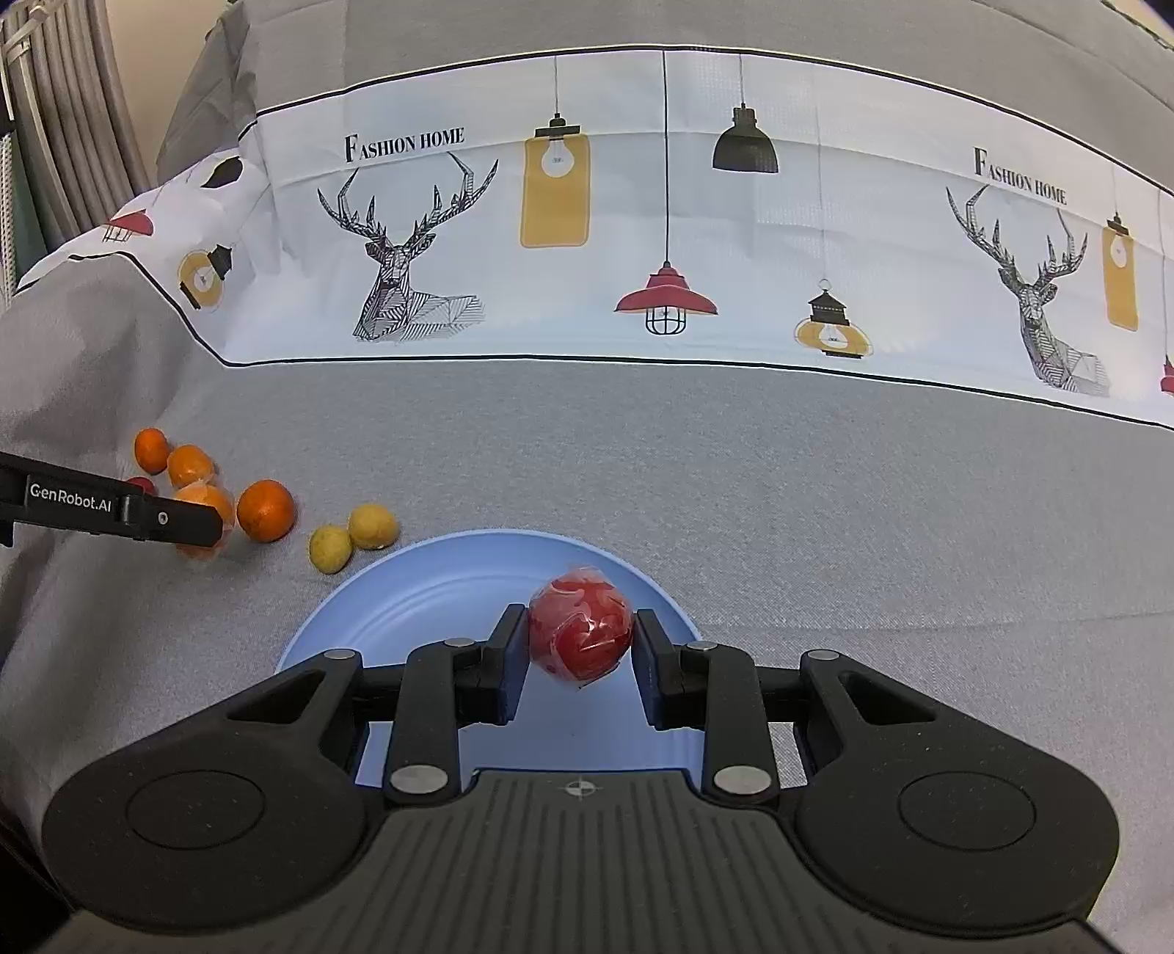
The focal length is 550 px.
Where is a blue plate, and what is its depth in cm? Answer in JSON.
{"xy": [442, 588], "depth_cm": 26.6}
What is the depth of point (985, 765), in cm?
5.0
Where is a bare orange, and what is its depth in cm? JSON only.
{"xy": [189, 465], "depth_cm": 32.3}
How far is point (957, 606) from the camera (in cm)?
24.2
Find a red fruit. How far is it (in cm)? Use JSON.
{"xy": [580, 621], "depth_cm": 13.1}
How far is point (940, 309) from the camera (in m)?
0.40
